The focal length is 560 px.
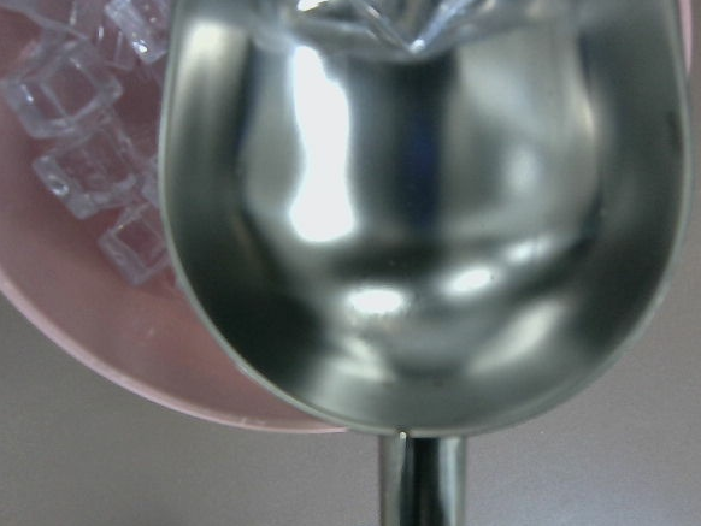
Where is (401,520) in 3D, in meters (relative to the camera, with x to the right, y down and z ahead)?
(0.010, 0.049, 0.106)

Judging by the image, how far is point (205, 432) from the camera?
0.255 meters

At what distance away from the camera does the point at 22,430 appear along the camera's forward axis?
9.64 inches

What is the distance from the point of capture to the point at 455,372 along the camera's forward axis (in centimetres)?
11.0

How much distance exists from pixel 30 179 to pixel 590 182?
0.155m

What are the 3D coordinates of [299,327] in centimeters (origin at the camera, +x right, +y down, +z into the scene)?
(-1.0, 1.3, 11.5)

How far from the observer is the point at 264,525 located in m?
0.265

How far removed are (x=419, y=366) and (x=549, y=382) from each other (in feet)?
0.082

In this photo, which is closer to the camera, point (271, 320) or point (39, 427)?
point (271, 320)

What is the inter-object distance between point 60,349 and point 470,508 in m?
0.205

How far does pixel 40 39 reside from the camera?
0.170 metres

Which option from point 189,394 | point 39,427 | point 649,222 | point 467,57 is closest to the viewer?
point 649,222

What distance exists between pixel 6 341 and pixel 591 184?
0.774ft

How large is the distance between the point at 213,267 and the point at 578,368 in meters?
0.074

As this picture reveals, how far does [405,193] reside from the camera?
128mm

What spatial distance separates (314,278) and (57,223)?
96 millimetres

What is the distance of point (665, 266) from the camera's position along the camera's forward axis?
10.5 cm

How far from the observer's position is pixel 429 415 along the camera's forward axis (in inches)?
4.12

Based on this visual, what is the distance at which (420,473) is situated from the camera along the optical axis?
10.5 centimetres

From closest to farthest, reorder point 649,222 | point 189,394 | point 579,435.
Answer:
point 649,222 < point 189,394 < point 579,435

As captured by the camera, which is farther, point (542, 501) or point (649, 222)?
point (542, 501)

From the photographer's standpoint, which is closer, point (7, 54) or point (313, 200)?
point (313, 200)

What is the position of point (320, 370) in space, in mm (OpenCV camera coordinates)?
(-6, 21, 110)
